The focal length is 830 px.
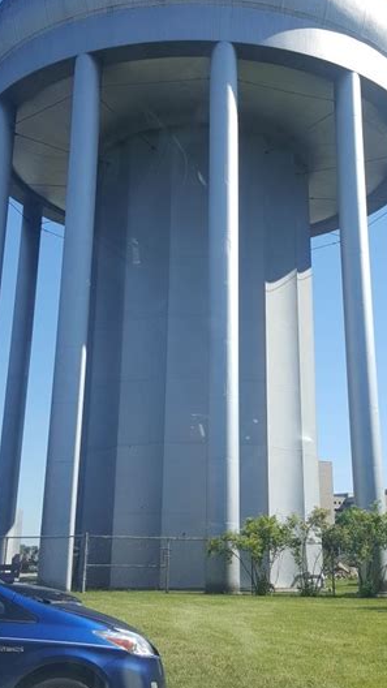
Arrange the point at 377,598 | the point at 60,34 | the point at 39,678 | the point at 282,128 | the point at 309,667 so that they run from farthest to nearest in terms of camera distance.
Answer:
the point at 282,128
the point at 60,34
the point at 377,598
the point at 309,667
the point at 39,678

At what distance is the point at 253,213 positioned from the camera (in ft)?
105

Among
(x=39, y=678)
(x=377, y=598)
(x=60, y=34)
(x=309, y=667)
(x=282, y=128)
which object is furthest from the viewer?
(x=282, y=128)

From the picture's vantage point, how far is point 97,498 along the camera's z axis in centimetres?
3115

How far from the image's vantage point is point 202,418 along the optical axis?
2958cm

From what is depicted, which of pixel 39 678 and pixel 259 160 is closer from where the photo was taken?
pixel 39 678

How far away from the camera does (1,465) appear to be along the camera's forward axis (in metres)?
34.6

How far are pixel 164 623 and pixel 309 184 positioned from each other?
27.2 metres

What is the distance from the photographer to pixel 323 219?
41.3 metres

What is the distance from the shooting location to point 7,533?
115 ft

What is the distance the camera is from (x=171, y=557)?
2873 centimetres

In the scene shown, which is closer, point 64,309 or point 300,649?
point 300,649

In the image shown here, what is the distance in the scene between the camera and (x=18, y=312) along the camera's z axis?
118ft

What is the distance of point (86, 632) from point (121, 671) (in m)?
0.38

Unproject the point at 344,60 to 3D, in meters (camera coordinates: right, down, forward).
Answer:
(5.24, -9.85, 28.15)

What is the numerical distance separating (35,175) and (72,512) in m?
17.3

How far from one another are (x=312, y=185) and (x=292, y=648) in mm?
29756

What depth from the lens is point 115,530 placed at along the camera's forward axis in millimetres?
29895

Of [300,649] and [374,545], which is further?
[374,545]

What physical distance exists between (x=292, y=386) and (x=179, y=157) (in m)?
9.97

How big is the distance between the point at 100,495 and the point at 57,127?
14.7 m

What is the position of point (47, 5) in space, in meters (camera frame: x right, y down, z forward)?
(-5.11, -11.83, 28.61)

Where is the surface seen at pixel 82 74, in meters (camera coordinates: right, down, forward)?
(-3.76, -9.13, 27.84)
